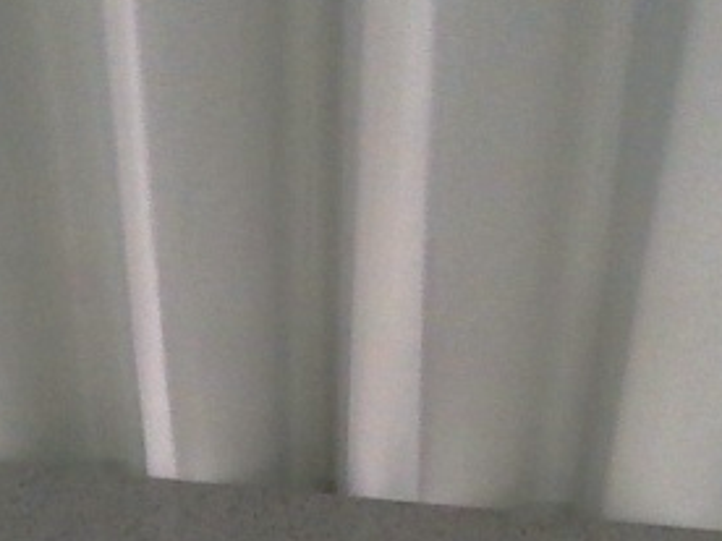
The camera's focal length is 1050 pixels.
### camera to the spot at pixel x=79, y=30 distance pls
The depth is 60.2cm.

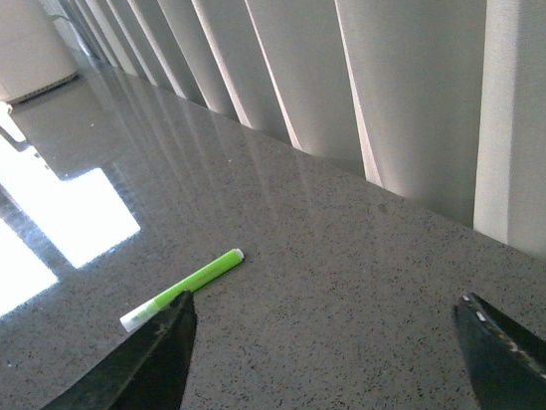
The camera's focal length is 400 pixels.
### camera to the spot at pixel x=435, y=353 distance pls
The depth is 27.9cm.

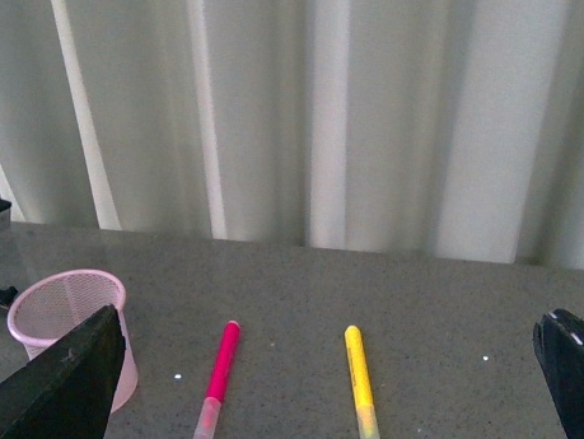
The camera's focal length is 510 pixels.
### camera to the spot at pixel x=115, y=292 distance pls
The depth is 42.9cm.

